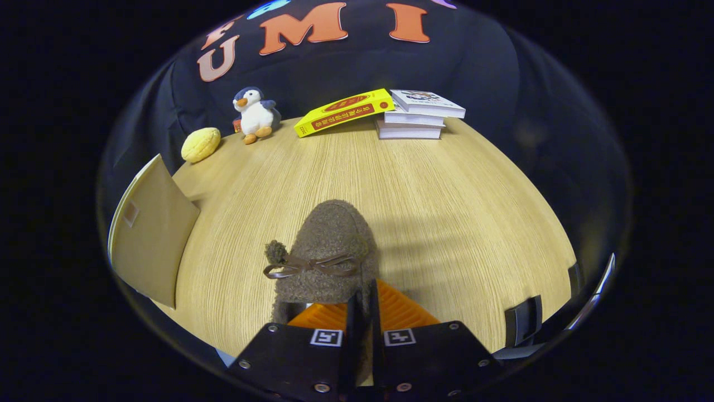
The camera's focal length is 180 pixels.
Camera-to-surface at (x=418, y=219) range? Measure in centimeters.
23.4 cm
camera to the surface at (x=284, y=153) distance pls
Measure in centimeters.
38.6 cm
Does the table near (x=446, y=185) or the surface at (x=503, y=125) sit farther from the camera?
the surface at (x=503, y=125)
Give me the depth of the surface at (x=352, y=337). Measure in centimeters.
6.9 cm
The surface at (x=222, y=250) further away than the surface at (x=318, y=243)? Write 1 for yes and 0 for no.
1
